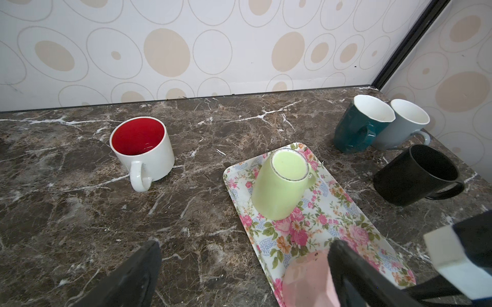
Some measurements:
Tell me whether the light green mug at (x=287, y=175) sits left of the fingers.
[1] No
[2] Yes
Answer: 1
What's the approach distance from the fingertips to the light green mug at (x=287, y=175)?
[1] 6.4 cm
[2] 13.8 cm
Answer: 2
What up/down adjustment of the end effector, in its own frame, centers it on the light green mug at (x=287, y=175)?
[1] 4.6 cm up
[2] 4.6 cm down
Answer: 2
